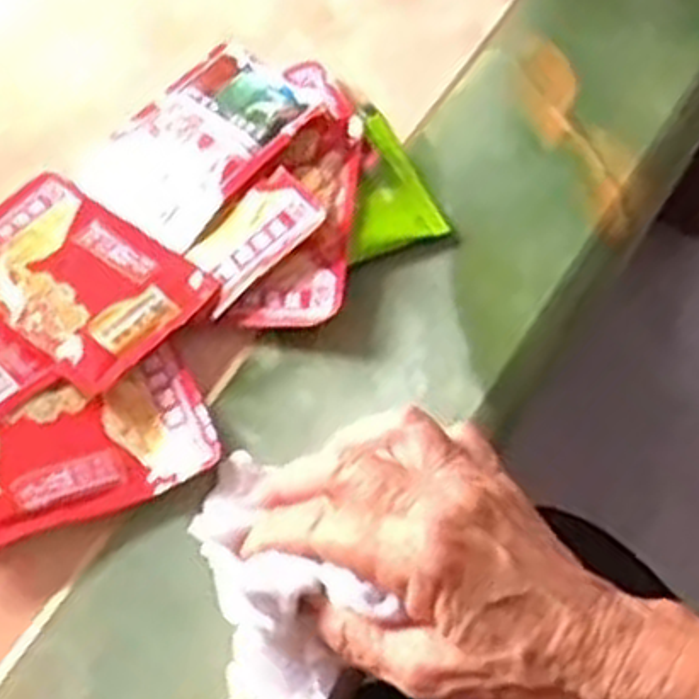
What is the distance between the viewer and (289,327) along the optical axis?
483mm

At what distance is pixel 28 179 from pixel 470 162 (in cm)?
18.9

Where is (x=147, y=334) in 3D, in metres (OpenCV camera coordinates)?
(-0.078, -0.006, 0.480)

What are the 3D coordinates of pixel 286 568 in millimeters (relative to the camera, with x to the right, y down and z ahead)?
(-21, 73, 414)

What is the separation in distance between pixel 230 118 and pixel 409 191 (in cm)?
8.0

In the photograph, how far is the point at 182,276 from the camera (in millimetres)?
490

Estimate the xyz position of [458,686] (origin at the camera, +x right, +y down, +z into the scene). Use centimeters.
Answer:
(3.4, 10.6, 39.1)

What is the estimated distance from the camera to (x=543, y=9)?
0.580 metres

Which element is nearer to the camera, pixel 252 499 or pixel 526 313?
pixel 252 499

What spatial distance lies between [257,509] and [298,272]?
0.103m

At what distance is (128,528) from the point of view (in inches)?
17.93

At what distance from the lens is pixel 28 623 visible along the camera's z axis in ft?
1.447

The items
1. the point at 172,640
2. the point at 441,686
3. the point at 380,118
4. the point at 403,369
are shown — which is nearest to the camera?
the point at 441,686

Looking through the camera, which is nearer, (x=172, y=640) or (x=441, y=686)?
(x=441, y=686)

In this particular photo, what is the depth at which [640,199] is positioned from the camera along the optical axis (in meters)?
0.515

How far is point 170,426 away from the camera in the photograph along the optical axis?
0.466m

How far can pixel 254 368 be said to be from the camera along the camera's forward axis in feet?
1.601

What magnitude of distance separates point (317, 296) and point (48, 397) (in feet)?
0.356

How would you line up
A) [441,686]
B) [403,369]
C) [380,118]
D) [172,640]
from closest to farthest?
[441,686] → [172,640] → [403,369] → [380,118]

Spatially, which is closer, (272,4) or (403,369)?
(403,369)

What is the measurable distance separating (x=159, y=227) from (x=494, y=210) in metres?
0.139

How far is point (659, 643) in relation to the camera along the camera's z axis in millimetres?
386

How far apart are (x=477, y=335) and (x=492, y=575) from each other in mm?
130
